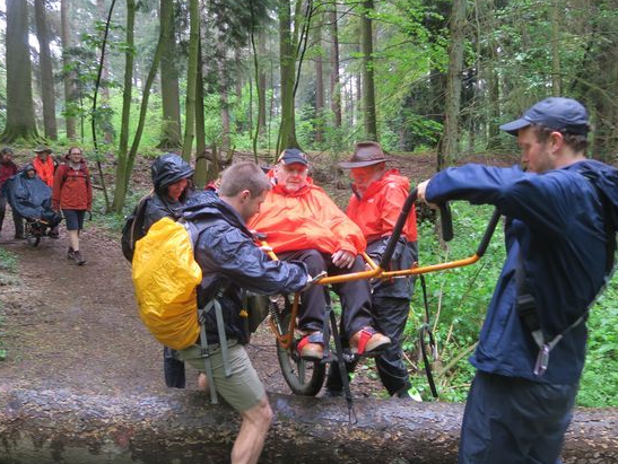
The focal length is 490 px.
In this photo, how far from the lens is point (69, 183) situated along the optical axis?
8.80 meters

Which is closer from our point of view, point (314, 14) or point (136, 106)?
point (314, 14)

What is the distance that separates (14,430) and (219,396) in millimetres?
1373

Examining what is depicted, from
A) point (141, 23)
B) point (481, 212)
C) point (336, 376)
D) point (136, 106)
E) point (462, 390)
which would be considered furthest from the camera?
point (141, 23)

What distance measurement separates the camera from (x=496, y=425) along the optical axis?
7.04ft

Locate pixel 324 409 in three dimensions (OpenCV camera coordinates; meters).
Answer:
(0.11, 1.25, 3.45)

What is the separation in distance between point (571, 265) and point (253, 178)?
1826 millimetres

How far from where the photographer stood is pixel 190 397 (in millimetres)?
3488

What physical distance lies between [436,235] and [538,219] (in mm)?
7536

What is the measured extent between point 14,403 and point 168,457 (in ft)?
3.82

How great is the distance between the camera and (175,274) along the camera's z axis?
2654mm

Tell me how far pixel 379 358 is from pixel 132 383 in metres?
2.82

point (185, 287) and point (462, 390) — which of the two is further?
point (462, 390)

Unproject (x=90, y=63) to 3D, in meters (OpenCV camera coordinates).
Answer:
(-5.51, -4.25, 12.58)

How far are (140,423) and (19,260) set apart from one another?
22.6 feet

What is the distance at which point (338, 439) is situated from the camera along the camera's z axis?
3.27 metres

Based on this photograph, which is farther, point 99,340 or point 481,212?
point 481,212

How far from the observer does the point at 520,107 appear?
1078 centimetres

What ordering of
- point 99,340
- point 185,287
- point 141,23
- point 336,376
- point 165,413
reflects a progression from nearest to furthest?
point 185,287, point 165,413, point 336,376, point 99,340, point 141,23

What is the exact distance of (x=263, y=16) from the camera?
50.2 ft

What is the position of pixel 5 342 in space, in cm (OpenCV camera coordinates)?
(-348, 127, 565)

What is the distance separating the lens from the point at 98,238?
35.1 feet

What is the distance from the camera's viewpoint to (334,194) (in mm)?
14558
